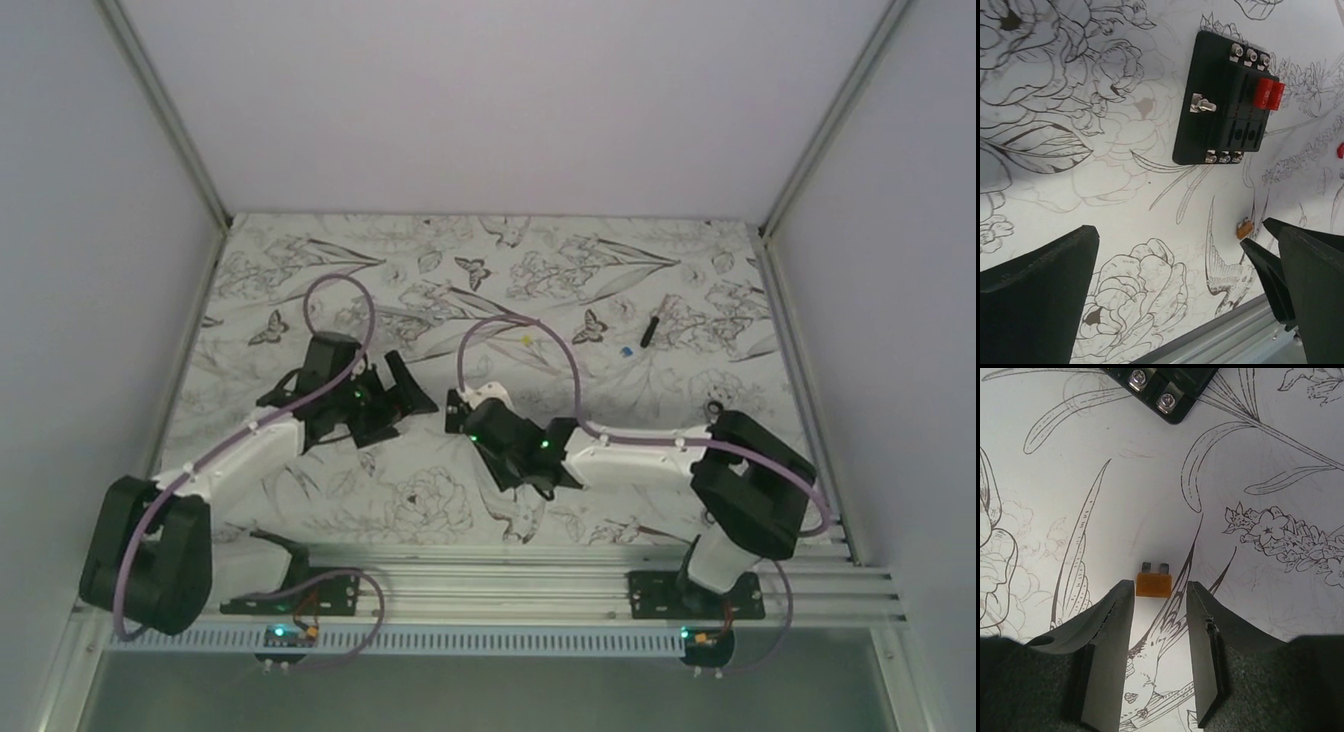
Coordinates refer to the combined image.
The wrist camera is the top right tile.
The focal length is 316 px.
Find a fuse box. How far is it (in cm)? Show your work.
Pixel: (1223, 100)
Edges: (1219, 163), (1243, 42)
Apparent size = sqrt((1243 - 1219)^2 + (163 - 42)^2) = 123 px
Real size: about 8.5 cm
Depth = focal length * real size / apparent size = 316 * 8.5 / 123 = 21.8 cm
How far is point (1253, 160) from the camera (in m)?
0.280
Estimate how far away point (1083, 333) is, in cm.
23.0
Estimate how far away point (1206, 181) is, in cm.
25.1
